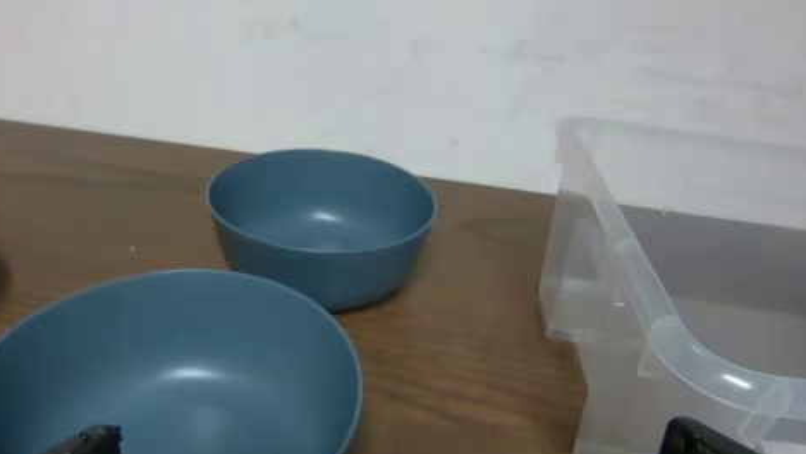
### Should the camera swing right or left to bring the container @ [732, 245] toward the centre of the view?
right

### If an object sitting exactly at the photo's centre swapped places with the container @ [732, 245], which way would that object move, left or right?
right

